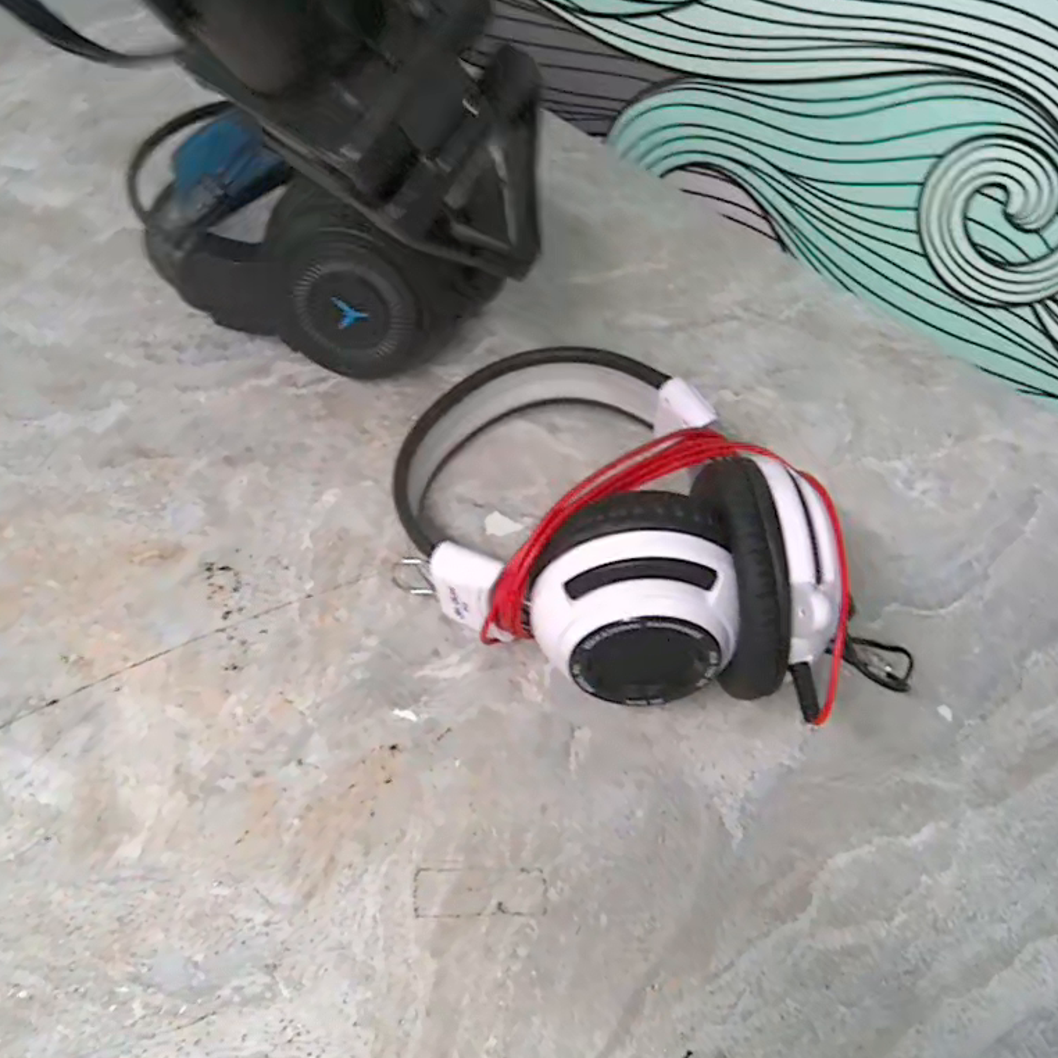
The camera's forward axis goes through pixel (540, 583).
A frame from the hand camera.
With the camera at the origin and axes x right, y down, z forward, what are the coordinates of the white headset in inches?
(1.6, 0.0, 15.1)
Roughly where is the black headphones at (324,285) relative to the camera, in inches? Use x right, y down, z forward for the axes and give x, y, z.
(-5.1, -5.5, 18.3)
